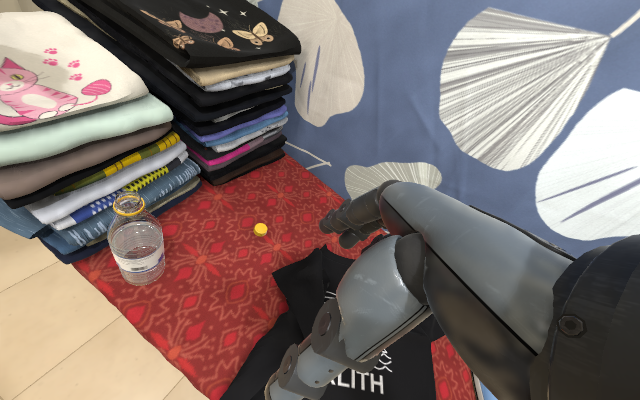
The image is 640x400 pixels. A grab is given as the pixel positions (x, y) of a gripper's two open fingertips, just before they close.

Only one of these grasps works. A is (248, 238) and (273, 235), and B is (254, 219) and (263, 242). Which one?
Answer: B

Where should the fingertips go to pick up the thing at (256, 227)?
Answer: [[249, 225], [271, 234]]

